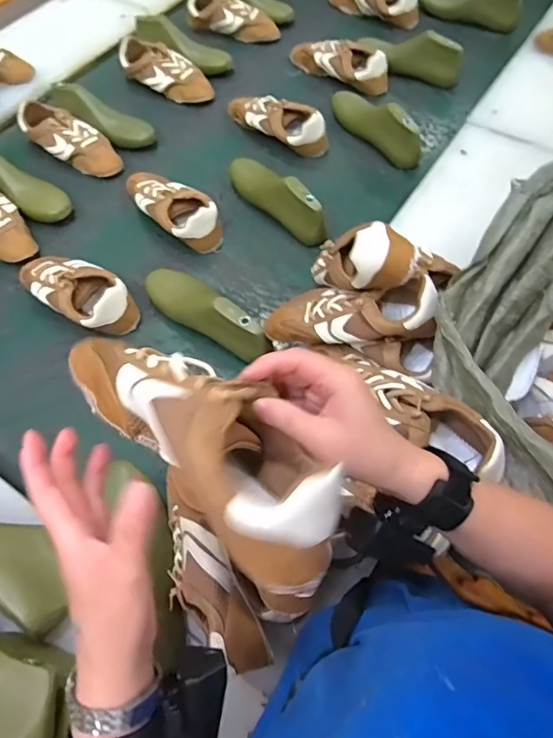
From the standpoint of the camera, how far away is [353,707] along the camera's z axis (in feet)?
0.882

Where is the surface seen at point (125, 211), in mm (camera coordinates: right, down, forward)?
(-289, -302, 927)

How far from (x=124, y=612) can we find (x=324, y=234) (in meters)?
0.705

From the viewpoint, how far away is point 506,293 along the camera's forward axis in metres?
0.614

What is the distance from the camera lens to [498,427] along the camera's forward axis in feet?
1.749

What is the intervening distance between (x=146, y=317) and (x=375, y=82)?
760 mm

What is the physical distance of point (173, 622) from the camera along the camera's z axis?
52.3 centimetres

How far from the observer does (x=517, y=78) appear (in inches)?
40.41

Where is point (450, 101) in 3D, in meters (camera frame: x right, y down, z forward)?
(0.390, -0.599, 1.084)

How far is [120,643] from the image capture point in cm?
26.4

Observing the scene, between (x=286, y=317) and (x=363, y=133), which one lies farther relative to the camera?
(x=363, y=133)

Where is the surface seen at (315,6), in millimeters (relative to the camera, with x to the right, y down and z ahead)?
(104, -970, 1298)

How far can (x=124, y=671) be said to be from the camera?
0.266m

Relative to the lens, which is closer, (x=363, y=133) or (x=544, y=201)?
(x=544, y=201)

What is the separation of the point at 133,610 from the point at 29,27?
1.466 m

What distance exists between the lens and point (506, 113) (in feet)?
3.407

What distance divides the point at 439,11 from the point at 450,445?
4.063 feet

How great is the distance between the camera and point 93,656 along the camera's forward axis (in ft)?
0.868

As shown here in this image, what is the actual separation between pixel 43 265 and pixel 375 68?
2.623 ft

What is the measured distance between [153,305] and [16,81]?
0.692 metres

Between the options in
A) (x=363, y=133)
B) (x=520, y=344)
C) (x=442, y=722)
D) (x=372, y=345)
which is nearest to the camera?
(x=442, y=722)

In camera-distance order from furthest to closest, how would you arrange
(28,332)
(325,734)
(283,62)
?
(283,62) → (28,332) → (325,734)

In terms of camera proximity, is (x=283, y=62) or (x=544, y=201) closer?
(x=544, y=201)
